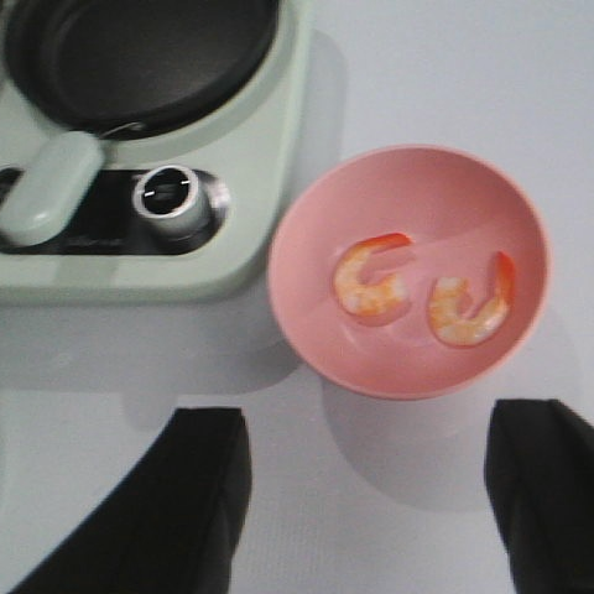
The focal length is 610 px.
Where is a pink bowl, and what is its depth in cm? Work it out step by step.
Pixel: (462, 213)
Edge pixels: (318, 180), (499, 362)
Size in pixels = sqrt((499 - 318)**2 + (362 - 180)**2) = 257 px
Actual size ~ 12.7 cm
Distance from the camera = focal length * actual size / size in pixels = 610 * 12.7 / 257 = 30.1 cm
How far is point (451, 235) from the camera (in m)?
0.34
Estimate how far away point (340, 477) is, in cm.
31.0
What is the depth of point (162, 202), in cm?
29.6
